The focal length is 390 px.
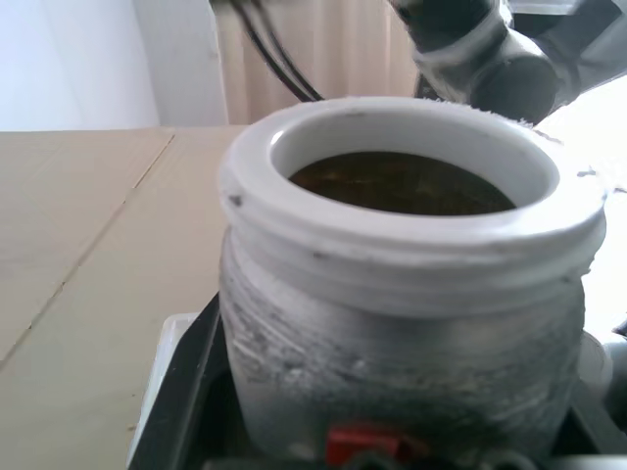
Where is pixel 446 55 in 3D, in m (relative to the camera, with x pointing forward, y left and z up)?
(0.265, -0.092, 0.126)

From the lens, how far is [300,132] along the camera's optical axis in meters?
0.062

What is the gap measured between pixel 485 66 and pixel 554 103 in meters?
0.068

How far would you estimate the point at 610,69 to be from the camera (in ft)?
0.944

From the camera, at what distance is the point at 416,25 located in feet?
0.849

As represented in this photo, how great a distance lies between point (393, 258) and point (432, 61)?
26.6 cm

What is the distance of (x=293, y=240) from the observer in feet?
0.167

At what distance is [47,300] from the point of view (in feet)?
1.064

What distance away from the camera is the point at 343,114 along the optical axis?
0.208ft

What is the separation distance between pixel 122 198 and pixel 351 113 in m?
0.480

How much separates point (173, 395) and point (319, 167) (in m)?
0.045

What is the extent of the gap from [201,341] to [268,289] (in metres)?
0.019

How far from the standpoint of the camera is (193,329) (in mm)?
69

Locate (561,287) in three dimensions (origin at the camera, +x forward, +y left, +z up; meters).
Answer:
(0.053, -0.035, -0.007)

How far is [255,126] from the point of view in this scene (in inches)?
2.45

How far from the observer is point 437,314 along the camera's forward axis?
51 mm

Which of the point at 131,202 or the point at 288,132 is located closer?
the point at 288,132

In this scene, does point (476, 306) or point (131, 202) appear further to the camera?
point (131, 202)

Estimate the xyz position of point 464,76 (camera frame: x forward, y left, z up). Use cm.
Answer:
(27.1, -10.7, 11.3)

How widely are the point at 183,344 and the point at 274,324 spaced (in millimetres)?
19
